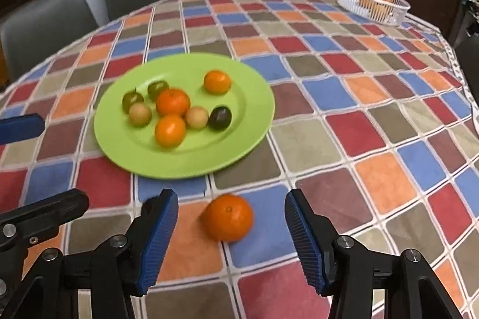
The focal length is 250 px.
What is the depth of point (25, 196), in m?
0.205
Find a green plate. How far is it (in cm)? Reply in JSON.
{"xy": [206, 150], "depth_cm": 24.4}
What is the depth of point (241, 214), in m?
0.180
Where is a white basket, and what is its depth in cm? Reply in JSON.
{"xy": [368, 1], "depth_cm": 58.4}
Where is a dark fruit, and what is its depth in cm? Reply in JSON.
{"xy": [219, 120], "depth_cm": 26.1}
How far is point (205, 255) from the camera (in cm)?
18.4
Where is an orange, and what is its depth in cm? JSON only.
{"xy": [228, 217], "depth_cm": 17.7}
